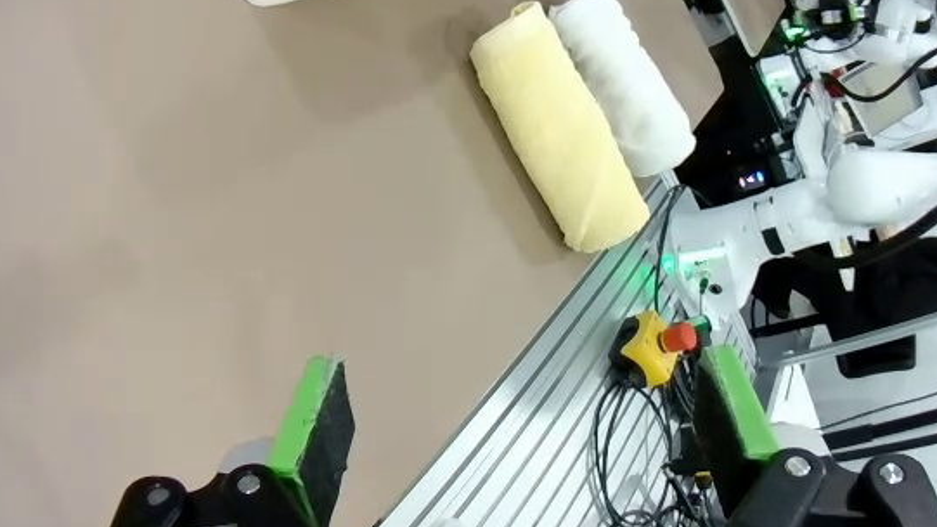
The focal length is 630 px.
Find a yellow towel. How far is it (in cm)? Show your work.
Position in the image: (558, 130)
Endpoints: (499, 24), (619, 241)
Apparent span = √((619 - 499)² + (241 - 24)²) = 248 px
Actual span ≈ 20.8 cm
Distance = focal length × actual span / apparent span = 630 × 20.8 / 248 = 52.8 cm
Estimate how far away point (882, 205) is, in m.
0.805
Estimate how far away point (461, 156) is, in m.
0.498
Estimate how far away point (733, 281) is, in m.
1.016
